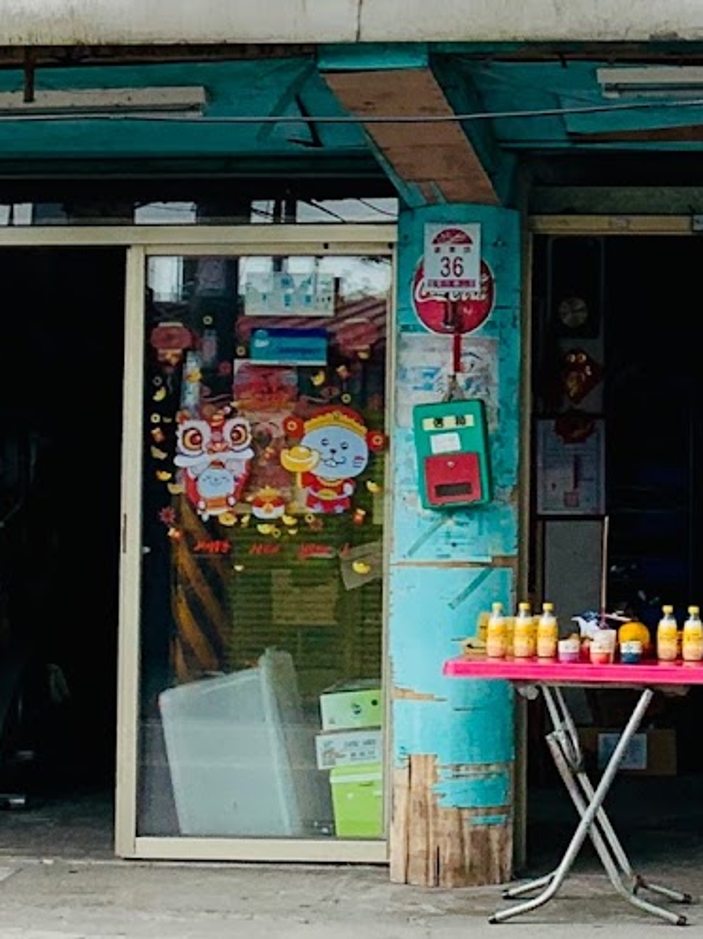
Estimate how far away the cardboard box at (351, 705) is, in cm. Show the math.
Edge pixels: (319, 708), (383, 708)
Physical size ~ 24.7 cm
Size in the image = 383 - 319 = 64 px
Focal length ~ 2570 px
Depth = focal length * physical size / size in the image = 2570 * 24.7 / 64 = 991.9 cm
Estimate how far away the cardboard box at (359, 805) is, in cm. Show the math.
Edge pixels: (356, 763), (356, 839)
Physical size ~ 29.4 cm
Size in the image = 839 - 763 = 76 px
Depth = focal length * physical size / size in the image = 2570 * 29.4 / 76 = 994.2 cm
